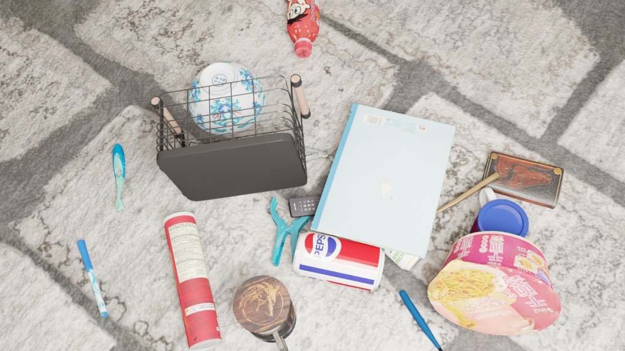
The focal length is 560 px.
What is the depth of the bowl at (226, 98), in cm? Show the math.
Edges: (187, 97), (265, 97)
Physical size ~ 13.9 cm
Apparent size = 265 - 187 = 78 px
Distance from the camera = focal length * physical size / apparent size = 560 * 13.9 / 78 = 99.8 cm
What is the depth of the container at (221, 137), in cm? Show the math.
Edges: (155, 140), (304, 139)
Physical size ~ 23.9 cm
Apparent size = sqrt((304 - 155)**2 + (140 - 139)**2) = 149 px
Distance from the camera = focal length * physical size / apparent size = 560 * 23.9 / 149 = 89.8 cm
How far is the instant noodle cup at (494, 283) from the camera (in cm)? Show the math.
Edges: (427, 296), (559, 297)
Physical size ~ 18.8 cm
Apparent size = sqrt((559 - 427)**2 + (297 - 296)**2) = 132 px
Distance from the camera = focal length * physical size / apparent size = 560 * 18.8 / 132 = 79.8 cm
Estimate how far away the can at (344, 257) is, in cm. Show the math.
Edges: (295, 251), (382, 270)
Physical size ~ 13.7 cm
Apparent size = sqrt((382 - 295)**2 + (270 - 251)**2) = 89 px
Distance from the camera = focal length * physical size / apparent size = 560 * 13.7 / 89 = 86.2 cm
